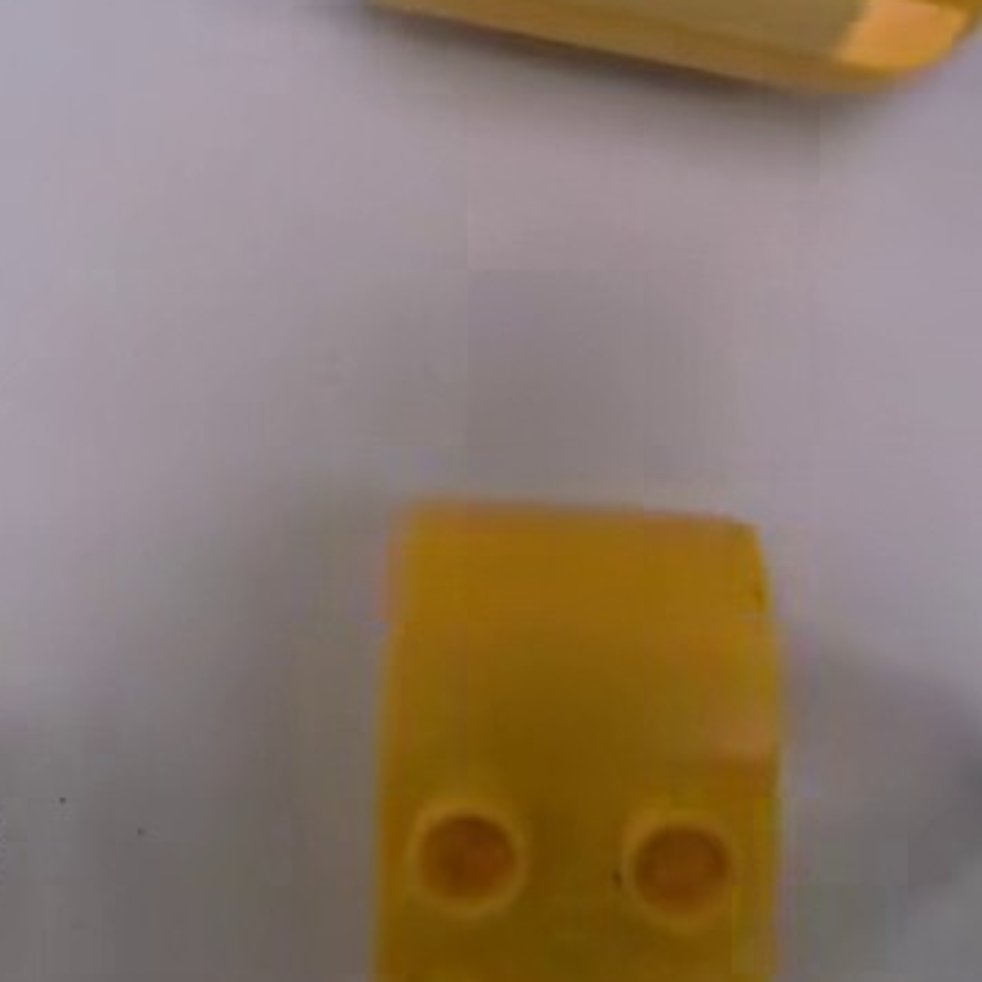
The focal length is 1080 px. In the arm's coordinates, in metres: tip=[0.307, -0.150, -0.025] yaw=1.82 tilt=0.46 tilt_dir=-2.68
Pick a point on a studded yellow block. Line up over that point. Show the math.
Studded yellow block: at (581, 777)
Going straight down, the gripper lands at: (496, 801)
Offset right in the picture ≈ 0.008 m
Offset up in the picture ≈ 0.007 m
Picture right, in the arm's axes = (cos(yaw), sin(yaw)) = (cos(1.82), sin(1.82)) = (-0.247, 0.969)
Picture up, in the arm's axes = (-sin(yaw), cos(yaw)) = (-0.969, -0.247)
Move = offset right × picture right + offset up × picture up = 0.008 × (-0.247, 0.969) + 0.007 × (-0.969, -0.247) = (-0.009, 0.006) m
Target = tip + move = (0.307, -0.150) + (-0.009, 0.006) = (0.298, -0.144) m
Distance to move = √((-0.009)² + 0.006²) = 0.011 m
Lined up already (within 0.02 m)? 0.011 < 0.02, so yes
